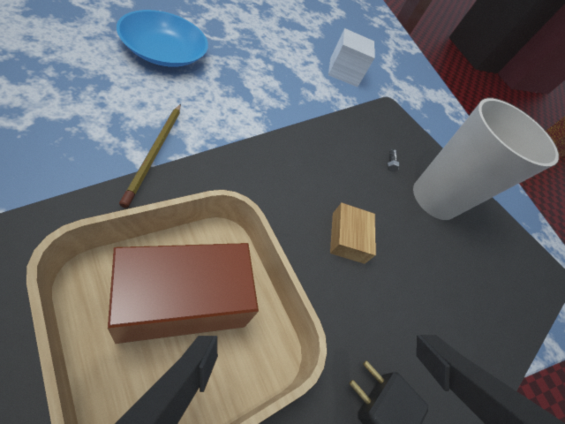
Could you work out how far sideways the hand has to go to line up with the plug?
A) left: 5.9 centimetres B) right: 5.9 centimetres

B

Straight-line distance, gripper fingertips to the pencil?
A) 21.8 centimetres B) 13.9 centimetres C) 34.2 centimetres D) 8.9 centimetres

A

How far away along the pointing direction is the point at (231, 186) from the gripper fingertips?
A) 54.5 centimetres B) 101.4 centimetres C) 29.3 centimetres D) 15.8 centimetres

D

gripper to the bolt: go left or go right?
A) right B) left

A

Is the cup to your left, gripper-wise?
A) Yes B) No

B

